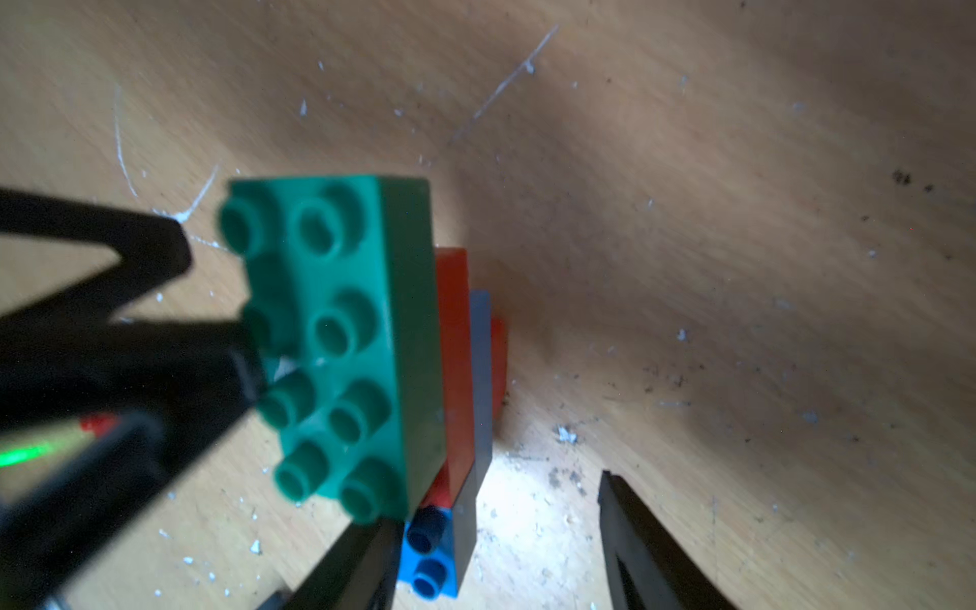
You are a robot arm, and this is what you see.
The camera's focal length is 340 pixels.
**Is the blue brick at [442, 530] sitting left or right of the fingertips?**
left

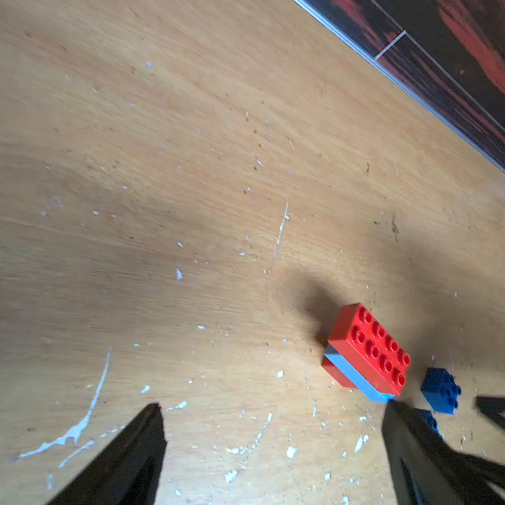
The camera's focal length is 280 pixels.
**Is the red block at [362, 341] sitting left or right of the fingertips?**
right

